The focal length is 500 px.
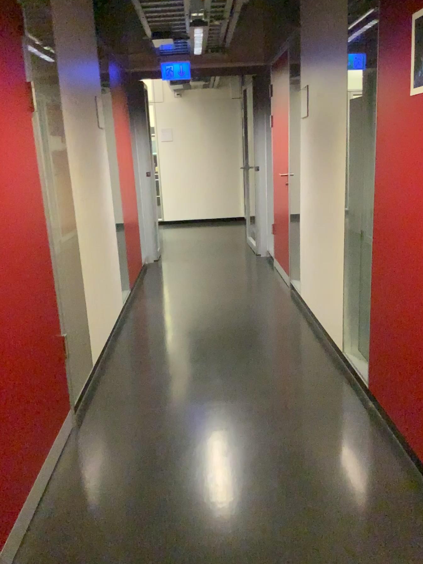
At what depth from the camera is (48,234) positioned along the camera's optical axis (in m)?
2.33

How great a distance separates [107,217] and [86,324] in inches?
47.0

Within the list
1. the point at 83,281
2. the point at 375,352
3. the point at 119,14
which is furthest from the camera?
the point at 119,14

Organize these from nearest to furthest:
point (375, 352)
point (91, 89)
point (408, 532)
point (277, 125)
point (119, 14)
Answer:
point (408, 532)
point (375, 352)
point (91, 89)
point (119, 14)
point (277, 125)

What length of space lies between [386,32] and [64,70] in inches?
66.2

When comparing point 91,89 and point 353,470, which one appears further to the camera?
point 91,89

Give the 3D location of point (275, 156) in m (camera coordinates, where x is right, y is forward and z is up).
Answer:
(0.63, 4.97, 1.24)

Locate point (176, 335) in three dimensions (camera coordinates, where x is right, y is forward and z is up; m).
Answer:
(-0.26, 3.68, -0.39)

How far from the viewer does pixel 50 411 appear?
2193 millimetres

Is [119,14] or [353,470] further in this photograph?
[119,14]

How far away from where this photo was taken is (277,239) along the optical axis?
16.2ft

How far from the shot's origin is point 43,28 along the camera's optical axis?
2.42 metres

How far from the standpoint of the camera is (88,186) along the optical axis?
322cm

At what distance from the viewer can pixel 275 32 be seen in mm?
4293

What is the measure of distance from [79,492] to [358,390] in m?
1.50

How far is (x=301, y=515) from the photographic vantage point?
6.02 feet

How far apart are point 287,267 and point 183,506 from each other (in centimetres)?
309

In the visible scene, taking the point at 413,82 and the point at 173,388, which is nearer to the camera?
the point at 413,82

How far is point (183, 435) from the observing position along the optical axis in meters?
2.38

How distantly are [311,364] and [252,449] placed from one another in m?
0.96

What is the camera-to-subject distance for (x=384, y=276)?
220 centimetres

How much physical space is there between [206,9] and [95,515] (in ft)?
12.2

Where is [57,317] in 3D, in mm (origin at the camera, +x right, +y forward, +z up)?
(-736, 2416, -168)
